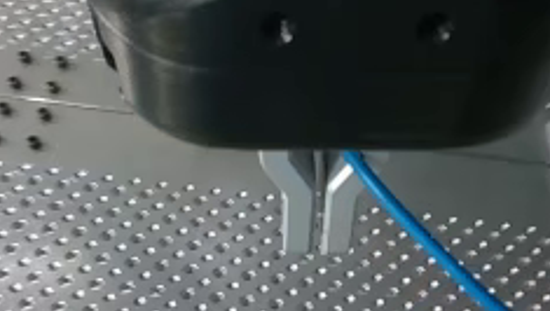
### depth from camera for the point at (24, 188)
Roughly 51 centimetres.

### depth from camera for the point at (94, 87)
Roughly 58 centimetres.

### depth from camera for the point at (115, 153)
Roughly 54 centimetres.

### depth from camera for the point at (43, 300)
Roughly 45 centimetres.

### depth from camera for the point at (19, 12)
Roughly 63 centimetres.

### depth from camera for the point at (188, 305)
Roughly 46 centimetres.

